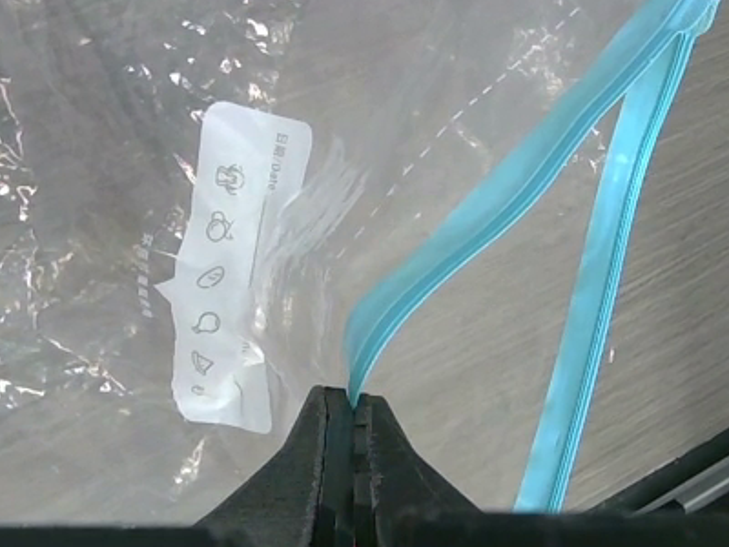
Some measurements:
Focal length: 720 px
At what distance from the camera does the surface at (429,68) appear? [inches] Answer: 12.2
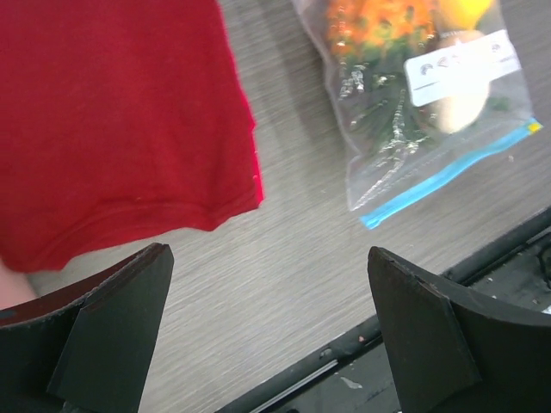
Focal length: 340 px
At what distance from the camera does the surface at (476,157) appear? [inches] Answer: 13.1
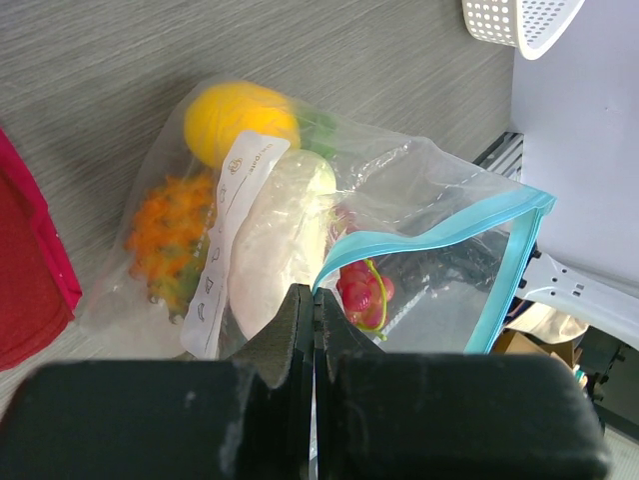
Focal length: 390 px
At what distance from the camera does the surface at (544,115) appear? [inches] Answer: 28.2
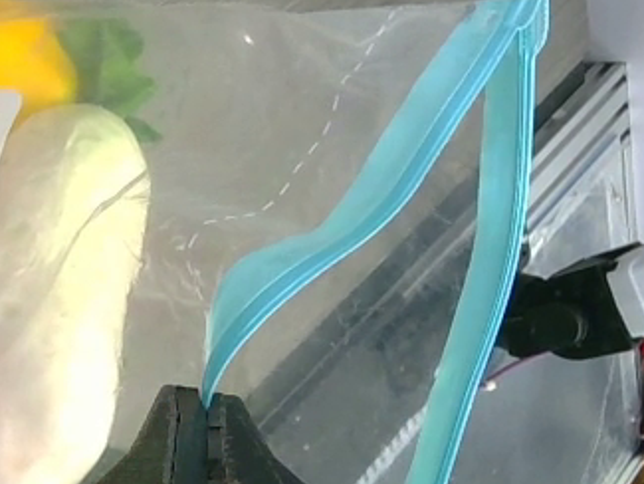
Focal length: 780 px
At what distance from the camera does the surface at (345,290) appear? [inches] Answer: 22.0
